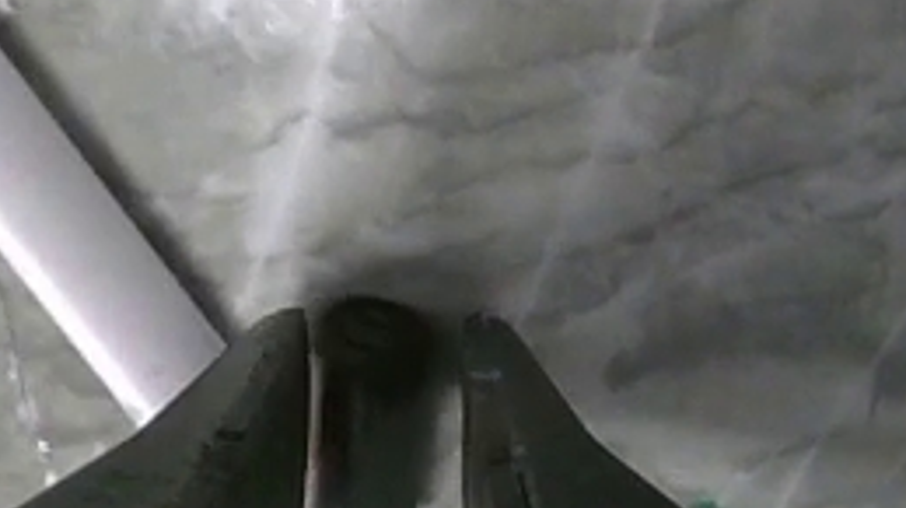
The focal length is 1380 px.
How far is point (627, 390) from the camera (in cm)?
14.9
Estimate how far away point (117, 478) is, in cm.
9.8
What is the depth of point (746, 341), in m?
0.143
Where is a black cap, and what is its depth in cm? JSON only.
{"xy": [369, 432], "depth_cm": 15.1}
